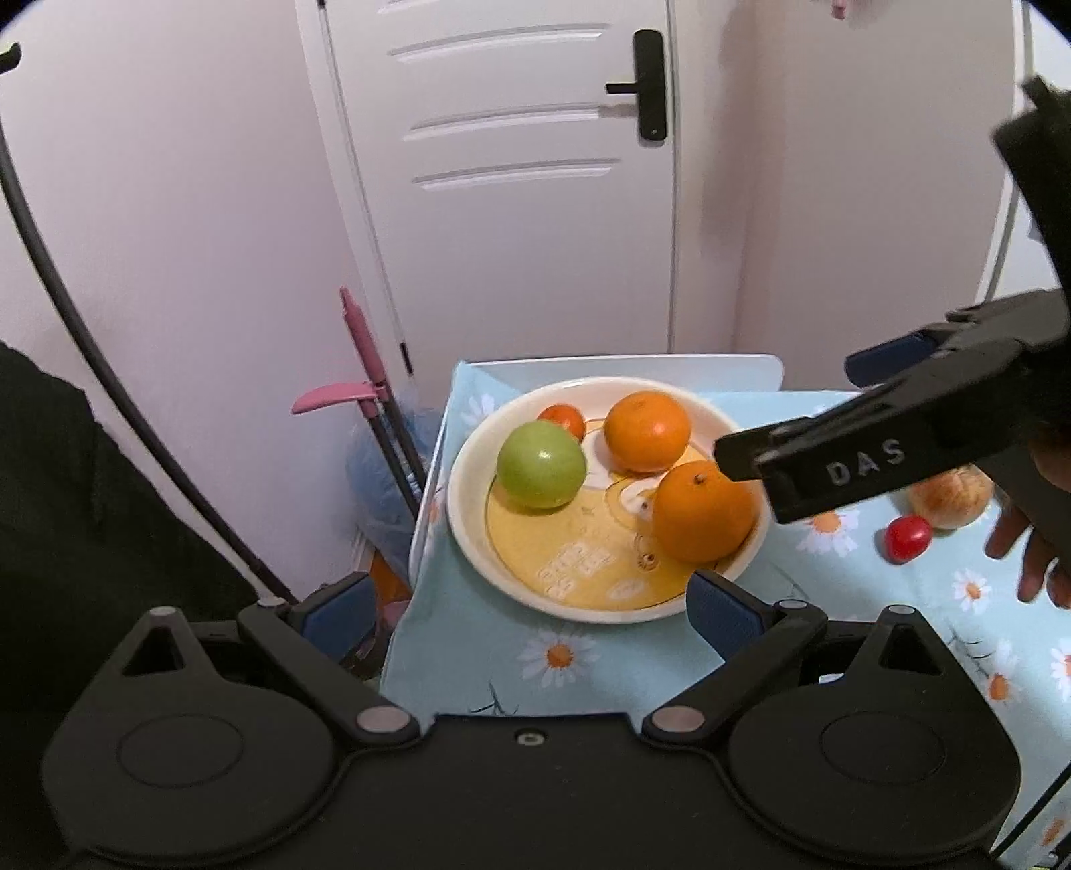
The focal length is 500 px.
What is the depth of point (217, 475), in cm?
69.6
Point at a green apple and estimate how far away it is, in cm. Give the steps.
Location: (541, 464)
Edges: (513, 505), (567, 430)
Span in pixels = √((567 - 513)² + (505 - 430)²) = 92 px
Physical span ≈ 5.8 cm
Distance from the camera = focal length · physical span / span in pixels = 500 · 5.8 / 92 = 31.5 cm
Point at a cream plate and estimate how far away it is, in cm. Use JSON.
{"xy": [468, 536], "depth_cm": 29.0}
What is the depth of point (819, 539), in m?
0.296
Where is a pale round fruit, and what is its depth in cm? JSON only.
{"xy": [951, 496], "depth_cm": 24.7}
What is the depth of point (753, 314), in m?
1.162
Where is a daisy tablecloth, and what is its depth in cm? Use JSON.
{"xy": [589, 669], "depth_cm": 25.7}
